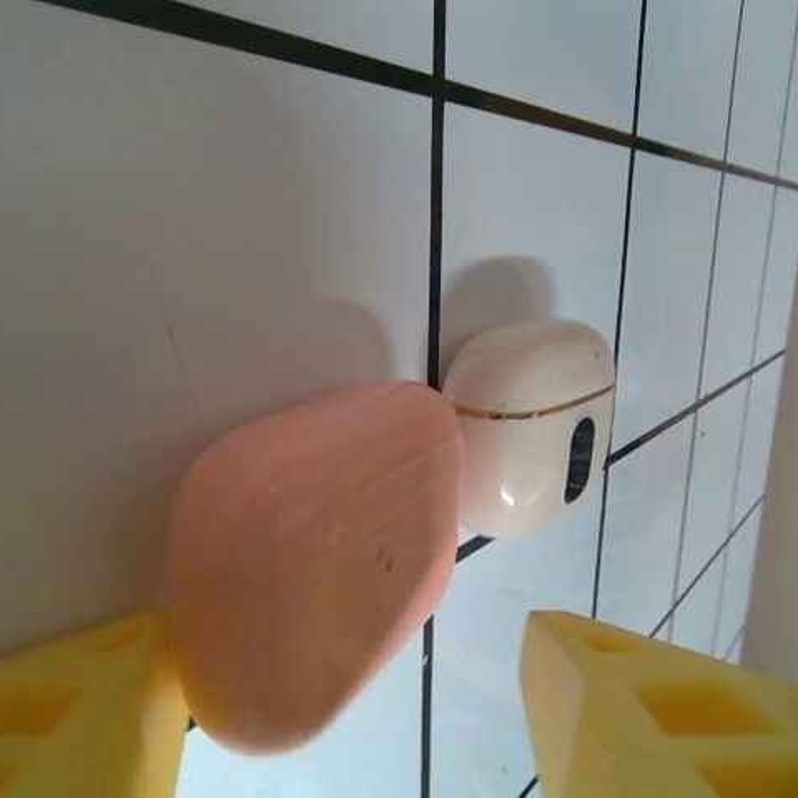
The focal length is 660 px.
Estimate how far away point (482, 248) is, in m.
0.14
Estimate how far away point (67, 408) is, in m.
0.08
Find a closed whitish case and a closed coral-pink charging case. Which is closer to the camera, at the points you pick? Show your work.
Closed whitish case: at (532, 424), depth ~ 12.5 cm
Closed coral-pink charging case: at (316, 557), depth ~ 7.9 cm
Depths: 7.9 < 12.5
Closer: closed coral-pink charging case
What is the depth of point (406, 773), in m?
0.15
